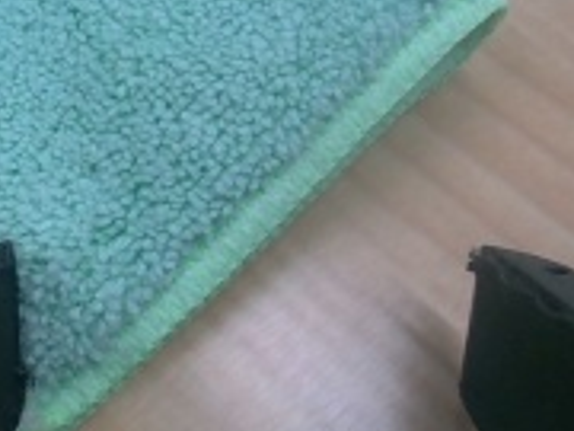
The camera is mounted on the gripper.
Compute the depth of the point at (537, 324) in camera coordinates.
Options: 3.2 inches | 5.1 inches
3.2 inches
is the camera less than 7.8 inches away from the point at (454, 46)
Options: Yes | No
Yes
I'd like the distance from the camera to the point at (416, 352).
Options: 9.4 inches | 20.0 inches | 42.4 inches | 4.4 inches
4.4 inches
